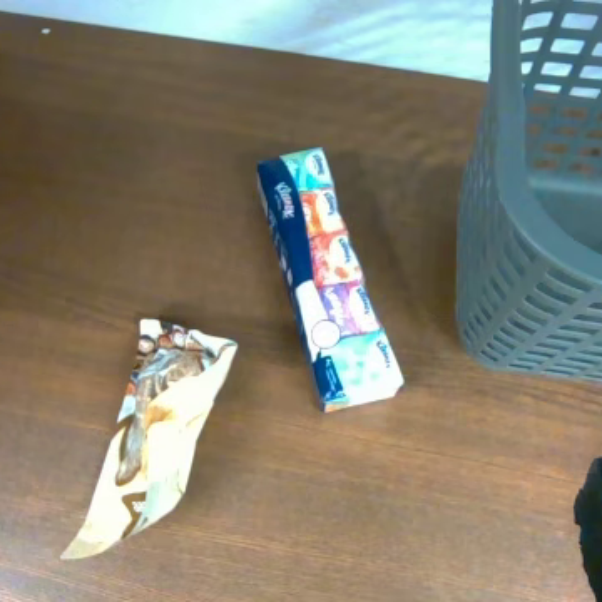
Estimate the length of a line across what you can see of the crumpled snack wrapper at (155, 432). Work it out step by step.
Physical span ≈ 18.2 cm
Opposite edges: (119, 541), (190, 330)
Apparent span = sqrt((190 - 119)^2 + (541 - 330)^2) = 223 px
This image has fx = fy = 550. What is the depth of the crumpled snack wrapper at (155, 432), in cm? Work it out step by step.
Depth = focal length * physical span / apparent span = 550 * 18.2 / 223 = 44.9 cm
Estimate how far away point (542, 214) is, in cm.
28.0
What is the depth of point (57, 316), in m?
0.554
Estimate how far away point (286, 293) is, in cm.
56.8
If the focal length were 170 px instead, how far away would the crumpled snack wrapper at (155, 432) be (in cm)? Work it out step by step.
Depth = focal length * physical span / apparent span = 170 * 18.2 / 223 = 13.9 cm
